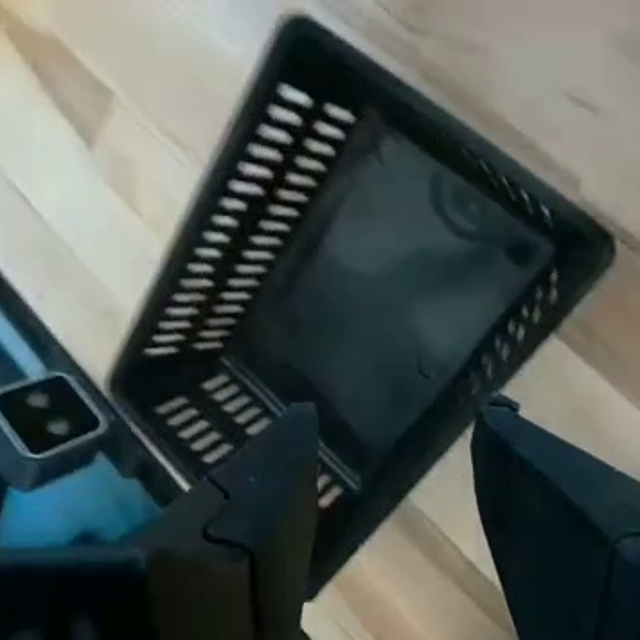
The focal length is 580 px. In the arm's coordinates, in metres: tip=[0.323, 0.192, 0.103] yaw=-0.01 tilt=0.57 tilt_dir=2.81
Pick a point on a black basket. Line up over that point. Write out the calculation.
Black basket: at (369, 342)
Spot straight below the gripper: (535, 331)
Gap right in the image ≈ -0.062 m
Gap up in the image ≈ -0.011 m
Image right, in the arm's axes = (cos(yaw), sin(yaw)) = (cos(-0.01), sin(-0.01)) = (1.000, -0.010)
Image up, in the arm's axes = (-sin(yaw), cos(yaw)) = (0.010, 1.000)
Move = gap right × image right + gap up × image up = -0.062 × (1.000, -0.010) + (-0.011) × (0.010, 1.000) = (-0.062, -0.010) m
Target = tip + move = (0.323, 0.192) + (-0.062, -0.010) = (0.261, 0.182) m
Length of the move = √((-0.062)² + (-0.010)²) = 0.063 m
Lined up before moving (within 0.02 m)? 0.063 ≥ 0.02, so no
